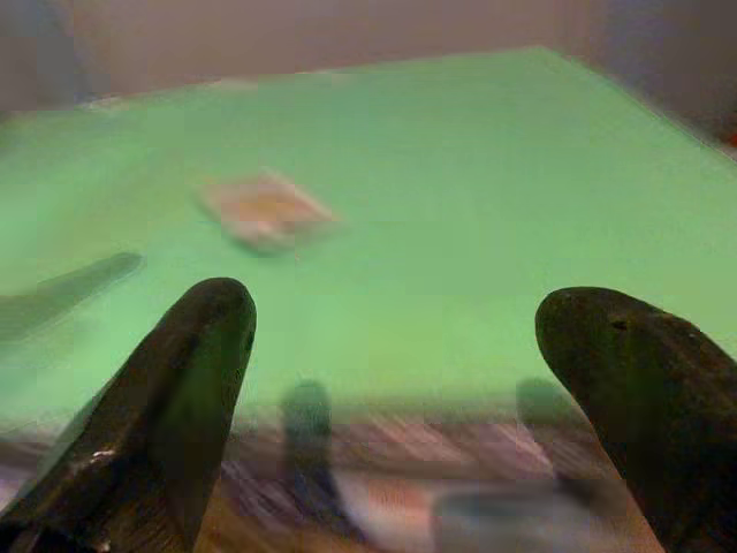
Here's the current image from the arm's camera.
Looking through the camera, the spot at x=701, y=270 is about two hundred thirty-eight millimetres away.
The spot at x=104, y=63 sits nine hundred twenty-three millimetres from the camera.
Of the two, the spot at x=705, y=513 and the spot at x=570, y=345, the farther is the spot at x=570, y=345.
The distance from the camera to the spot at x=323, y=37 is eight hundred seventy-six millimetres.
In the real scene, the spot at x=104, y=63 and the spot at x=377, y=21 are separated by five hundred forty-four millimetres, point to point.
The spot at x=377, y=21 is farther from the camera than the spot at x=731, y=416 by eight hundred four millimetres.
